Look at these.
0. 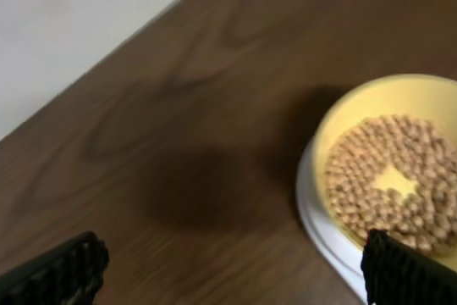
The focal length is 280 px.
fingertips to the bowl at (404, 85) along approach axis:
0.11 metres.
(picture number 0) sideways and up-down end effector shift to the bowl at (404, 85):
Right: 0.11 metres, up: 0.03 metres.
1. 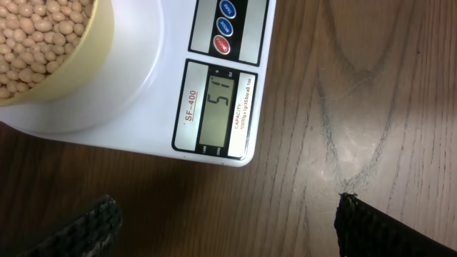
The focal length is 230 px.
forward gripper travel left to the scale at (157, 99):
0.09 metres.
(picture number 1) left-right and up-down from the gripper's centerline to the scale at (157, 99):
Left: 0.05 metres, up: 0.02 metres.
